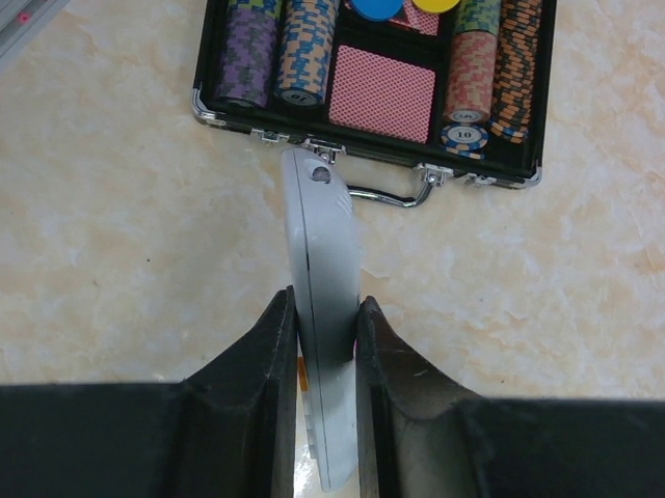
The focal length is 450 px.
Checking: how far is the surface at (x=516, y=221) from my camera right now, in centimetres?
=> Looks like 43.2 centimetres.
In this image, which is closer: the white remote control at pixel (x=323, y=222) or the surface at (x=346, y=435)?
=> The white remote control at pixel (x=323, y=222), it seems.
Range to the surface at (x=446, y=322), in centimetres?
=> 40.8 centimetres from the camera.
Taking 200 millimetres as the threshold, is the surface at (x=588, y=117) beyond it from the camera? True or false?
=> true
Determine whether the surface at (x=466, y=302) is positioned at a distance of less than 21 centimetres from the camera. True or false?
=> false
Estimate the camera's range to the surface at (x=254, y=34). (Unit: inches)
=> Looks like 12.7 inches.
